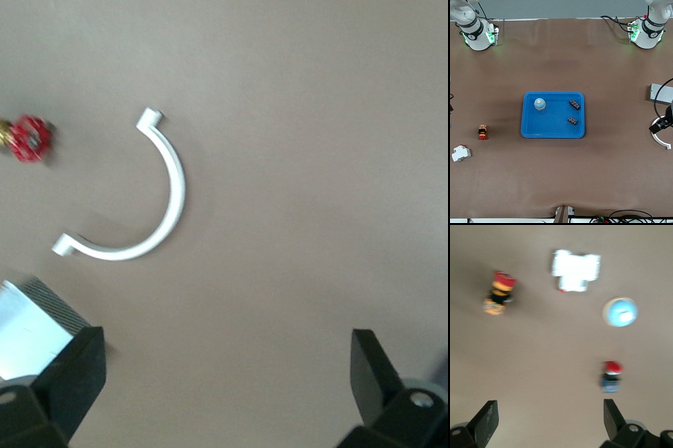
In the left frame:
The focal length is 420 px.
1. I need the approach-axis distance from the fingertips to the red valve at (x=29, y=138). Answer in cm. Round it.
30 cm forward.
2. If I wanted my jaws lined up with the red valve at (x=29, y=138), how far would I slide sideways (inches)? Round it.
Just about 9 in left.
